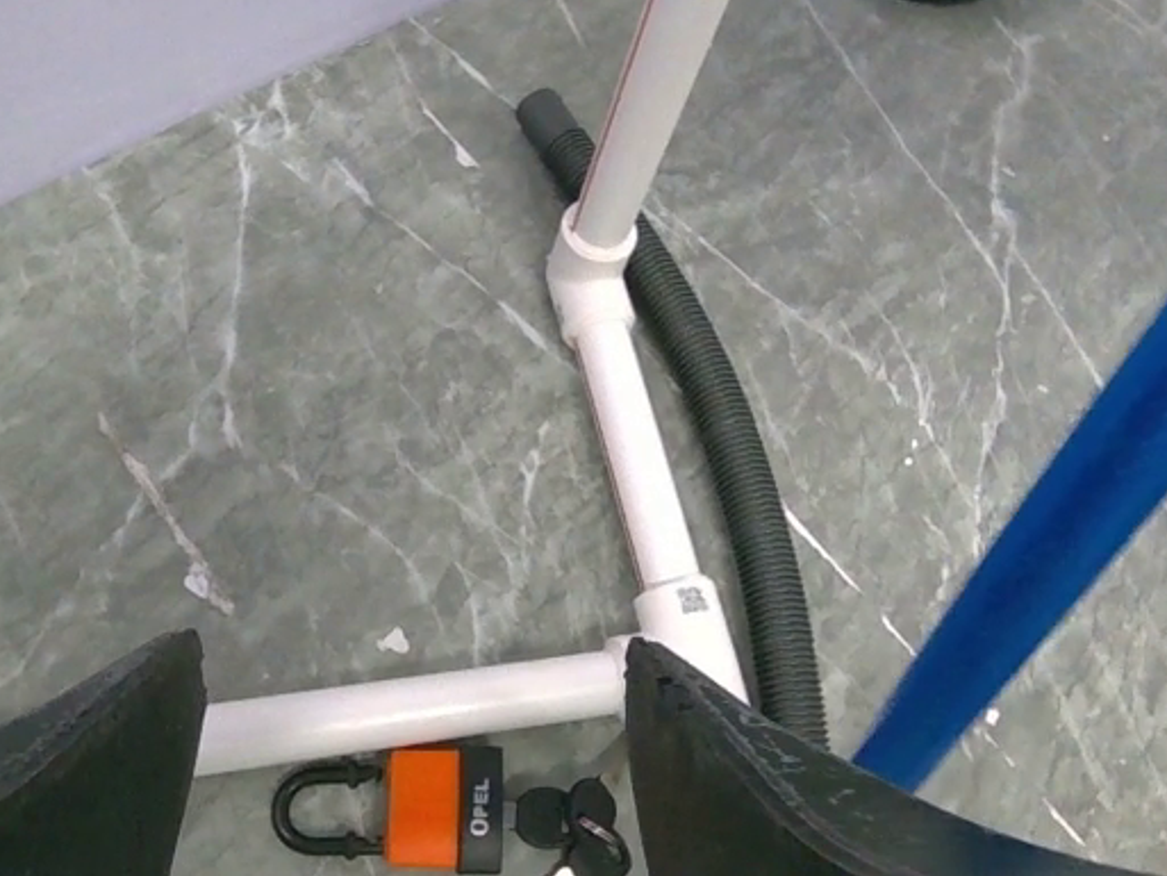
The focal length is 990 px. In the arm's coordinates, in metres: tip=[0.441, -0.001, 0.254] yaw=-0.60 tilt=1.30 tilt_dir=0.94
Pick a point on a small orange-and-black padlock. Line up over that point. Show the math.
Small orange-and-black padlock: pixel (444, 829)
Going straight down, the gripper lands at: (369, 837)
Error right in the picture ≈ 0.026 m
Error up in the picture ≈ 0.002 m
Picture right, in the arm's axes = (cos(yaw), sin(yaw)) = (cos(-0.60), sin(-0.60)) = (0.825, -0.565)
Picture up, in the arm's axes = (-sin(yaw), cos(yaw)) = (0.565, 0.825)
Move = error right · picture right + error up · picture up = 0.026 · (0.825, -0.565) + 0.002 · (0.565, 0.825) = (0.023, -0.013) m
New position = tip + move = (0.441, -0.001) + (0.023, -0.013) = (0.464, -0.014) m
Length of the move = √(0.023² + (-0.013)²) = 0.026 m
Lined up before moving (within 0.02 m)? 0.026 ≥ 0.02, so no
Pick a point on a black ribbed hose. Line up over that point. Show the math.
Black ribbed hose: pixel (672, 312)
Going straight down, the gripper lands at: (369, 837)
Error right in the picture ≈ 0.127 m
Error up in the picture ≈ 0.232 m
Picture right, in the arm's axes = (cos(yaw), sin(yaw)) = (cos(-0.60), sin(-0.60)) = (0.825, -0.565)
Picture up, in the arm's axes = (-sin(yaw), cos(yaw)) = (0.565, 0.825)
Move = error right · picture right + error up · picture up = 0.127 · (0.825, -0.565) + 0.232 · (0.565, 0.825) = (0.236, 0.120) m
New position = tip + move = (0.441, -0.001) + (0.236, 0.120) = (0.677, 0.119) m
Length of the move = √(0.236² + 0.120²) = 0.265 m
Lined up before moving (within 0.02 m)? 0.265 ≥ 0.02, so no
